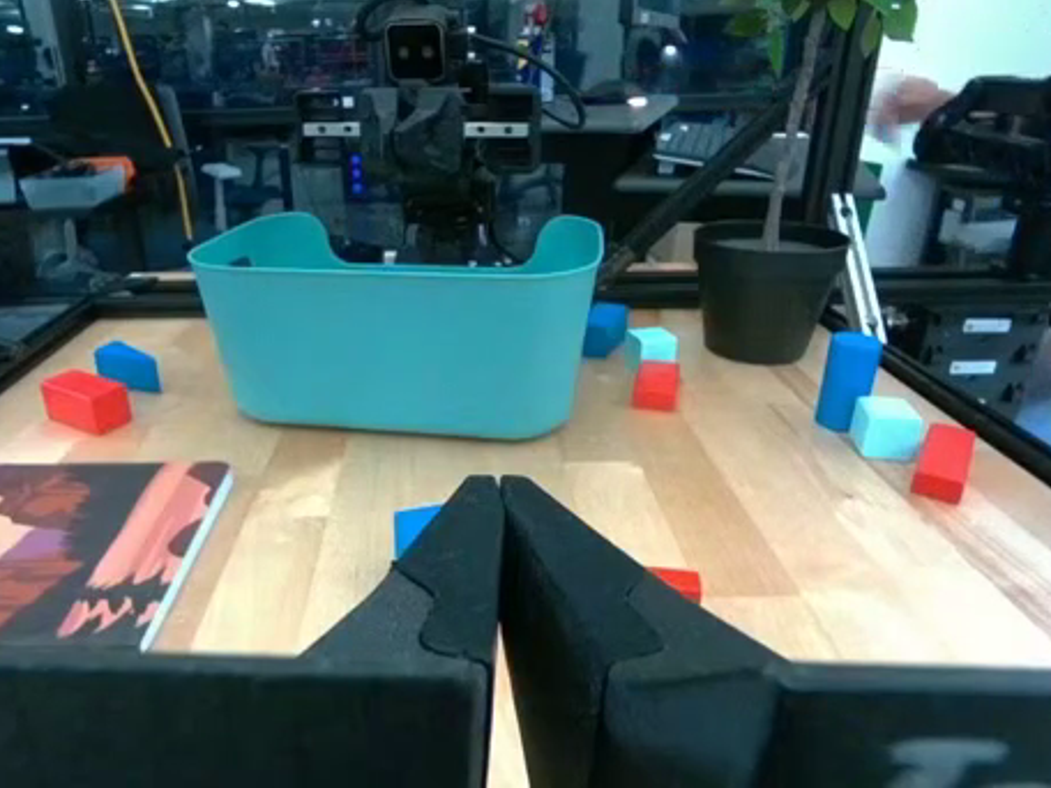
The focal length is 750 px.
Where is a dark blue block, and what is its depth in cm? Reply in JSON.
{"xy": [853, 353], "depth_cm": 49.8}
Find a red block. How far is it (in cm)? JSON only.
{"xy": [86, 399], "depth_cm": 53.0}
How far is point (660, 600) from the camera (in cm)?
6.8
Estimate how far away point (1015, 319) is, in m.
0.755
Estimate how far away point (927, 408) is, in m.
0.554
